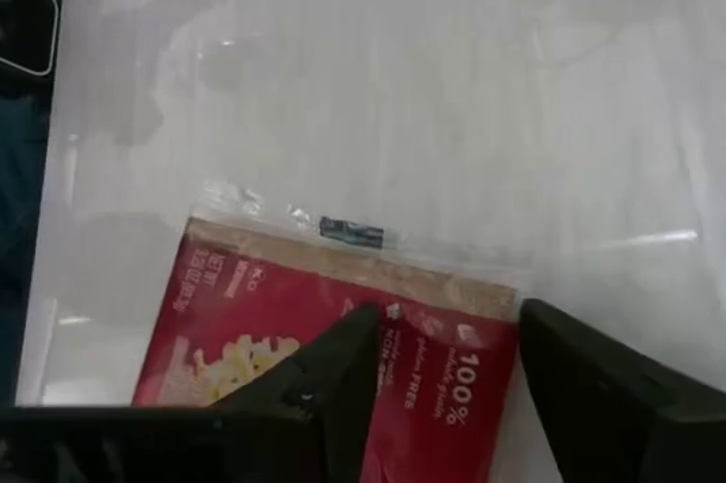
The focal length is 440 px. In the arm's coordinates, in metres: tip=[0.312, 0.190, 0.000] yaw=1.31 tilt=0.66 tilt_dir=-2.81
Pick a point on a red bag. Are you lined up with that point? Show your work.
Red bag: pixel (418, 388)
Going straight down, the gripper lands at: (449, 314)
Error right in the image ≈ -0.003 m
Error up in the image ≈ -0.016 m
Image right, in the arm's axes = (cos(yaw), sin(yaw)) = (cos(1.31), sin(1.31)) = (0.258, 0.966)
Image up, in the arm's axes = (-sin(yaw), cos(yaw)) = (-0.966, 0.258)
Move = error right × image right + error up × image up = -0.003 × (0.258, 0.966) + (-0.016) × (-0.966, 0.258) = (0.015, -0.007) m
Target = tip + move = (0.312, 0.190) + (0.015, -0.007) = (0.327, 0.183) m
Distance to move = √(0.015² + (-0.007)²) = 0.017 m
Lined up (within 0.02 m)? 0.017 < 0.02, so yes
